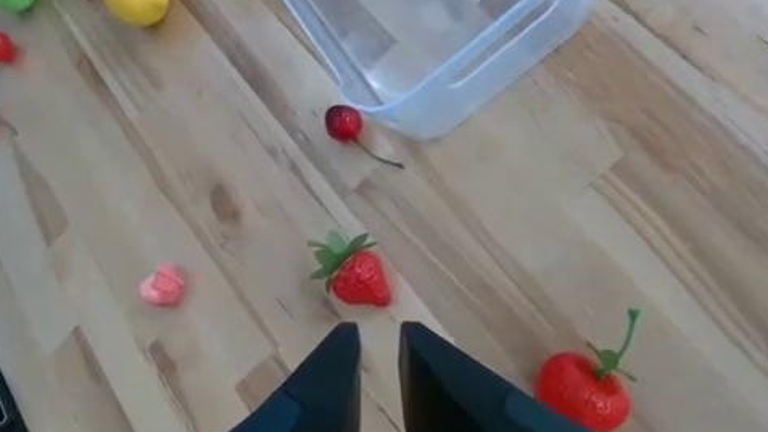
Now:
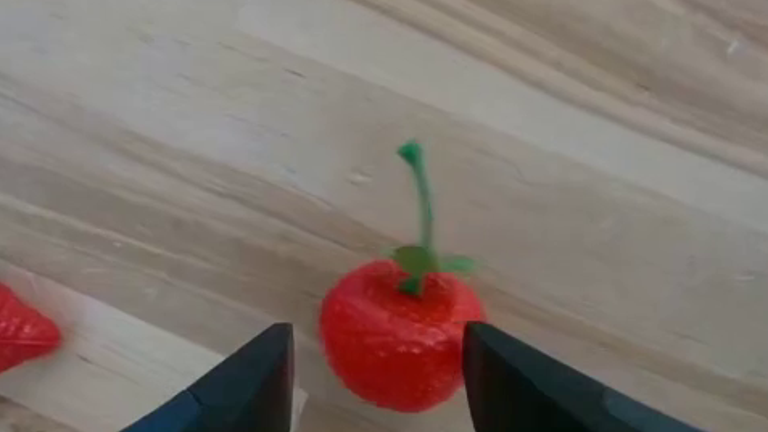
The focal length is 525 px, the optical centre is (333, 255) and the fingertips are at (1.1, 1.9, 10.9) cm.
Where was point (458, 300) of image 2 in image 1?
[620, 391]
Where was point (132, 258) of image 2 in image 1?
[448, 286]
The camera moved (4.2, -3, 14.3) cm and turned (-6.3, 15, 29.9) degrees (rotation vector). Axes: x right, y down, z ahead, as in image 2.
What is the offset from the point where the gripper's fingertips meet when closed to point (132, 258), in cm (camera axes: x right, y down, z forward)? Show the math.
In image 1: (448, 286)
Lens distortion: small
Without the rotation = (448, 286) rotated by (6.3, -15, -29.9) degrees = (300, 205)
Disparity in x = 300 - 132 = 168 px
Pixels from centre = 300 - 333 = -33 px
Depth = (focal length * move right - pixels from centre * move ahead) / disparity = (525 * 4.2 - (-33) * 14.3) / 168 = (2205 - (-471.9)) / 168 = 2676.9 / 168 = 15.9 cm
Right of the camera = (x - centre x) * depth / focal length = (132 - 333) * 15.9 / 525 = -6.1 cm
Down from the camera = (y - centre y) * depth / focal length = (258 - 255) * 15.9 / 525 = 0.1 cm
From the fingertips = (right, down, depth) - fingertips = (-6.1, 0.1, 15.9) - (1.1, 1.9, 10.9) = (-7.2, -1.8, 5.0) cm
Between the fingers? no
